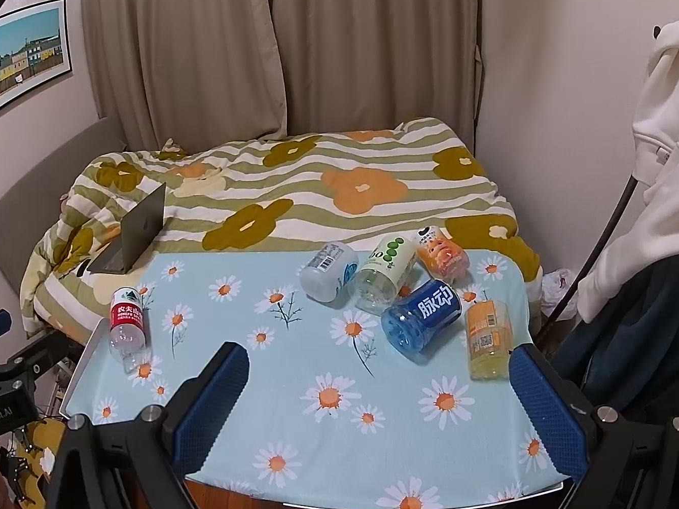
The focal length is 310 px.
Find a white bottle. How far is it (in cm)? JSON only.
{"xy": [329, 269], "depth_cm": 41.7}
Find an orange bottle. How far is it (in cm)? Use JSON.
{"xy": [440, 253], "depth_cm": 43.7}
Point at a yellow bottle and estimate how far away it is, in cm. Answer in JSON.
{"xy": [487, 338], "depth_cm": 32.6}
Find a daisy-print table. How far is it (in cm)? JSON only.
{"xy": [294, 369], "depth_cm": 36.4}
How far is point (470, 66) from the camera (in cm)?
124.7
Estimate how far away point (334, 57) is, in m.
1.30
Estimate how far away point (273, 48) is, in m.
1.13
